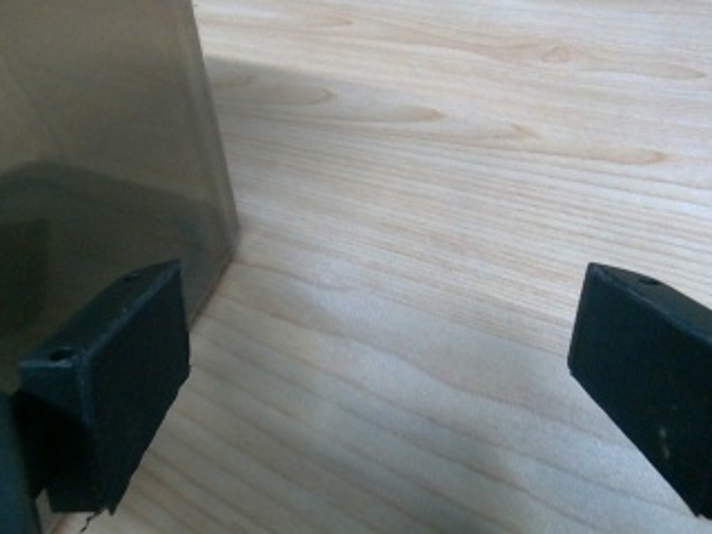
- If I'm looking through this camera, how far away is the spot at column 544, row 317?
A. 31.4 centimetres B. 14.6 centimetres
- B.
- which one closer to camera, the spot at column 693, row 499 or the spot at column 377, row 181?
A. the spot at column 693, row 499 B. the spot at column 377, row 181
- A.
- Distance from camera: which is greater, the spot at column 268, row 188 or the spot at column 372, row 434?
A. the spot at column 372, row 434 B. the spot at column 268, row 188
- B.
